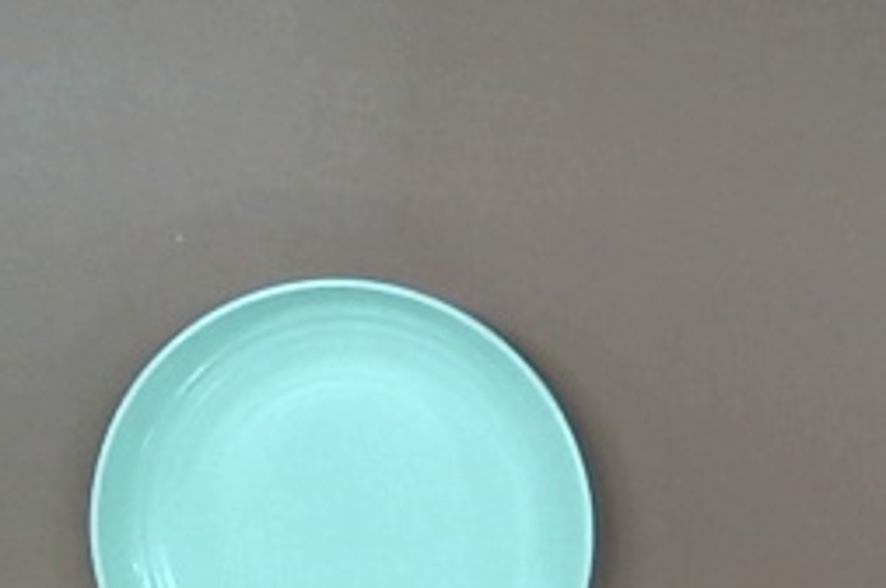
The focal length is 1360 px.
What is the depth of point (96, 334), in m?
0.553
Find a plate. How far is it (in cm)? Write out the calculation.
Location: (344, 530)
Endpoints: (92, 530), (590, 530)
Size in pixels = 590 - 92 = 498 px
Real size ≈ 19.7 cm
Depth = focal length * real size / size in pixels = 1360 * 19.7 / 498 = 53.8 cm
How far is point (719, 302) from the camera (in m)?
0.543
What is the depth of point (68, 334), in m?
0.553
